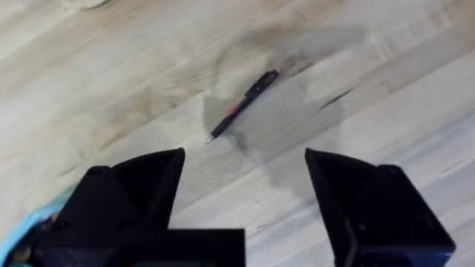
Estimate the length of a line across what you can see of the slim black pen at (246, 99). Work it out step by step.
Real size ≈ 14.3 cm
Opposite edges: (205, 141), (276, 70)
Size in the image = sqrt((276 - 205)^2 + (141 - 70)^2) = 100 px
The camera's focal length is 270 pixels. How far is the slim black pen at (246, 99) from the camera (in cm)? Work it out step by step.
Depth = focal length * real size / size in the image = 270 * 14.3 / 100 = 38.6 cm
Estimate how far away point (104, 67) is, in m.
0.388
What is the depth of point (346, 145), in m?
0.393
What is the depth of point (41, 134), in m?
0.401
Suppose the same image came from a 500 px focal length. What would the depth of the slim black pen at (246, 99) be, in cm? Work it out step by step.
Depth = focal length * real size / size in the image = 500 * 14.3 / 100 = 71.5 cm
